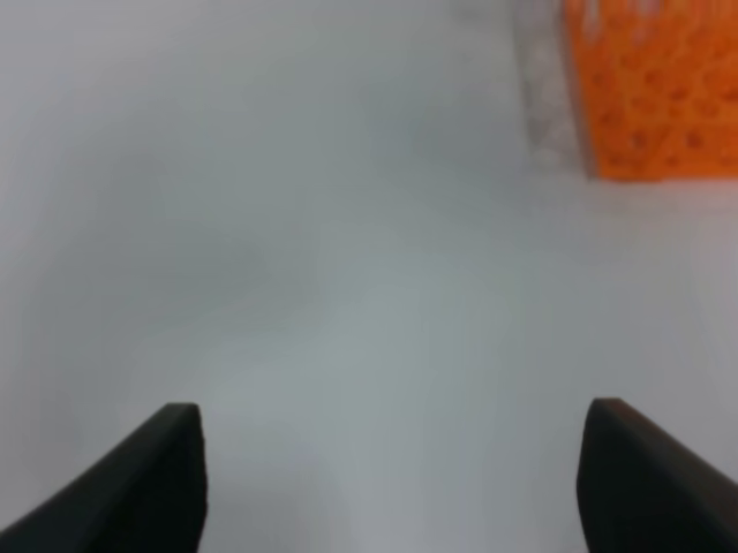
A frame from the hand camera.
Question: What distance separates pixel (190, 84) from the camera? (in cm) A rough figure will do.
Answer: 48cm

Question: Tell me how far into the scene the rack seen at (652, 93) sits, measured from the camera. (in cm) A rough figure will do.
Answer: 43cm

Question: Is pixel (213, 118) nearer the camera than pixel (497, 491) is?
Answer: No

